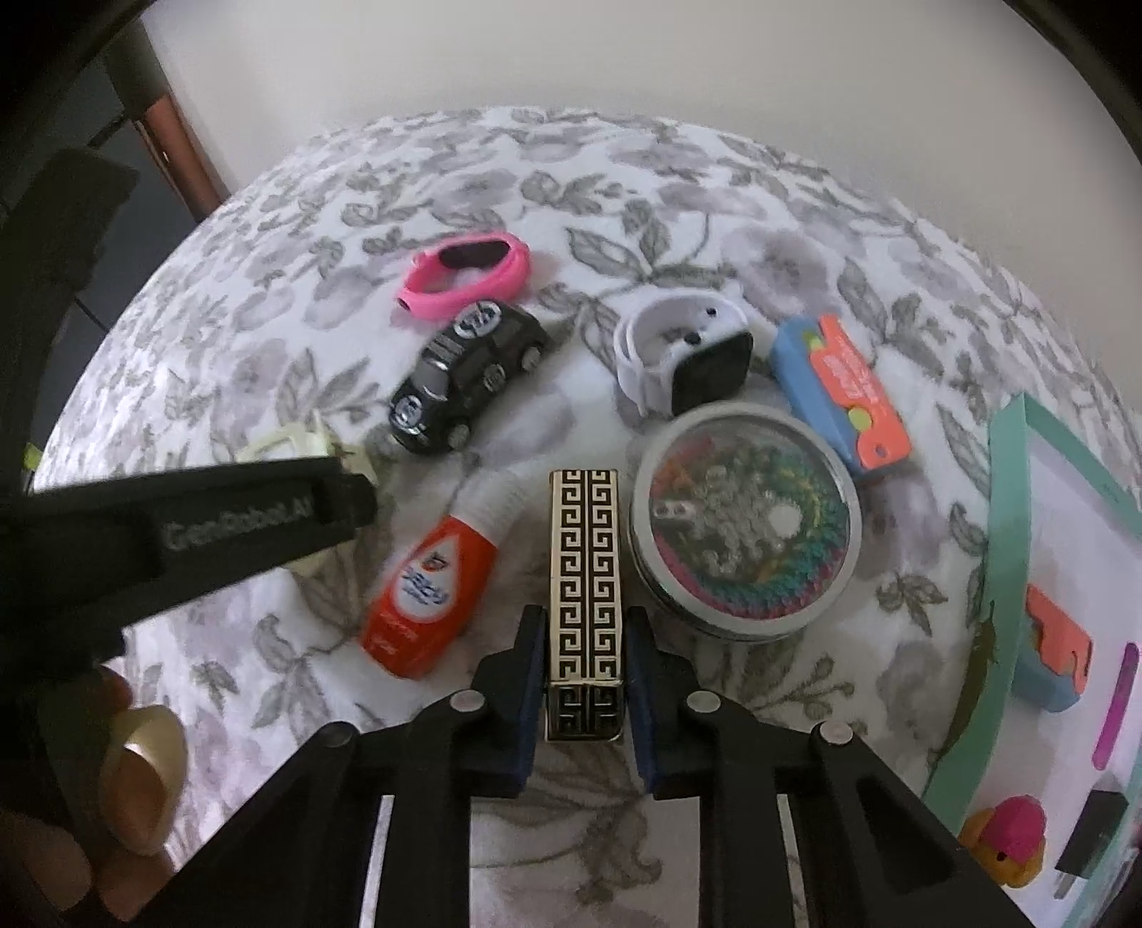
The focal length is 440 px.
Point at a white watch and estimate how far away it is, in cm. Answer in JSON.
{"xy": [684, 352], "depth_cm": 13.5}
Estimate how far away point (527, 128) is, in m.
0.28
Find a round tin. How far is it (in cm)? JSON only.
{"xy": [743, 523], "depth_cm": 11.5}
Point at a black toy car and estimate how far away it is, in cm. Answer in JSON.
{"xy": [493, 343], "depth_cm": 15.4}
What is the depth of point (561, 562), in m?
0.12
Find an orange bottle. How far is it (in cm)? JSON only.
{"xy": [430, 597], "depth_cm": 12.4}
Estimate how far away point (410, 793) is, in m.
0.05
